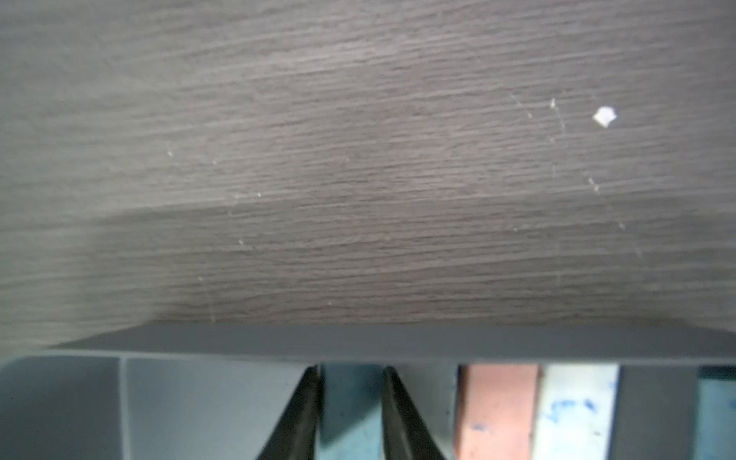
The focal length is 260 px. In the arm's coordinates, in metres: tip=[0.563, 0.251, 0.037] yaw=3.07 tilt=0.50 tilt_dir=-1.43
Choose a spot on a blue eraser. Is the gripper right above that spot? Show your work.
Blue eraser: pixel (350, 410)
Going straight down, the gripper lands at: (359, 378)
Gap right in the image ≈ -0.002 m
Gap up in the image ≈ -0.004 m
Image right, in the arm's axes = (cos(yaw), sin(yaw)) = (cos(3.07), sin(3.07)) = (-0.997, 0.072)
Image up, in the arm's axes = (-sin(yaw), cos(yaw)) = (-0.072, -0.997)
Move = gap right * image right + gap up * image up = -0.002 * (-0.997, 0.072) + (-0.004) * (-0.072, -0.997) = (0.002, 0.004) m
Goal = tip + move = (0.563, 0.251) + (0.002, 0.004) = (0.565, 0.255) m
Length of the move = sqrt(0.002^2 + 0.004^2) = 0.004 m
Lined up (within 0.02 m)? 0.004 < 0.02, so yes
